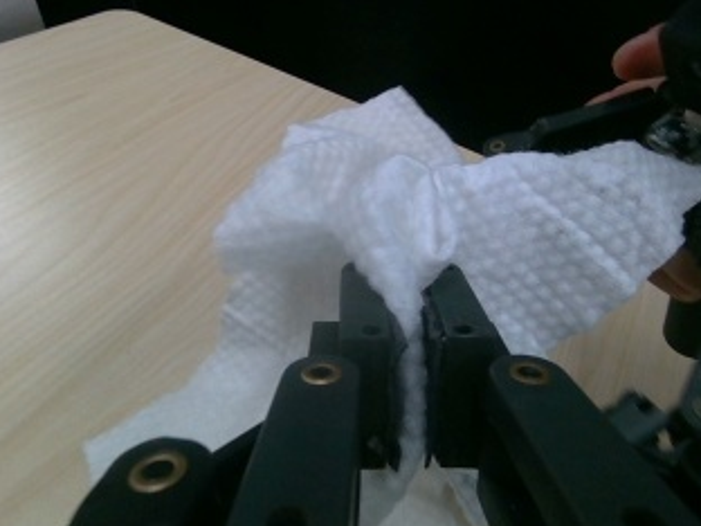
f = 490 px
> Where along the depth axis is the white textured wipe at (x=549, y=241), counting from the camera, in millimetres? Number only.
107
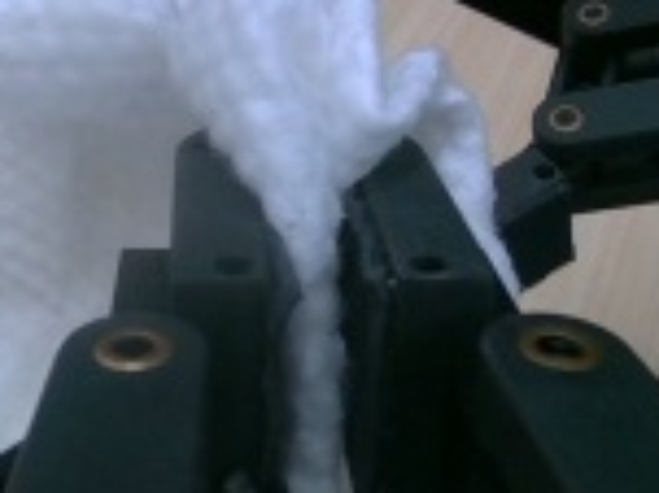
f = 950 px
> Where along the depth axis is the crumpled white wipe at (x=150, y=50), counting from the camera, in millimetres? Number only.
107
